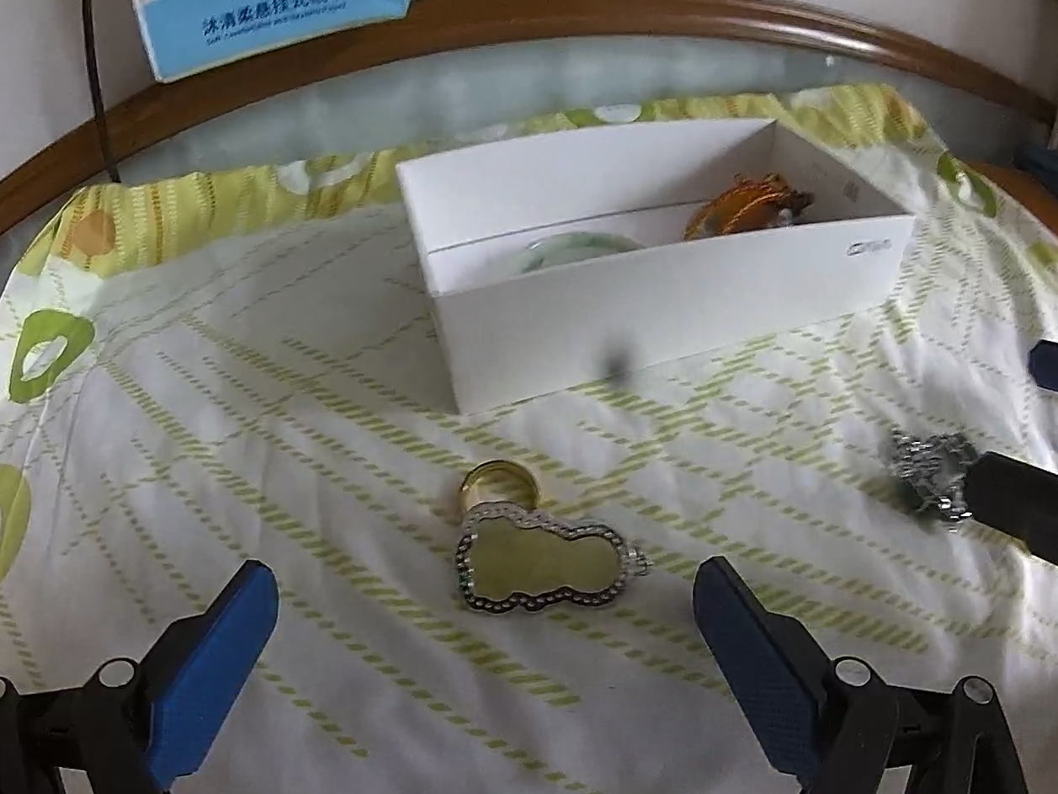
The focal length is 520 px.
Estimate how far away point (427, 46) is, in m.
0.25
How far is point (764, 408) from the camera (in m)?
0.14
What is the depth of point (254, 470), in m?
0.15
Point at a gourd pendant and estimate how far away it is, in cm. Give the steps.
Pixel: (540, 568)
Edges: (455, 560), (636, 548)
Size in the image = √((636 - 455)² + (560 - 548)²) = 181 px
Physical size ≈ 4.5 cm
Depth = focal length · physical size / size in the image = 520 · 4.5 / 181 = 12.9 cm
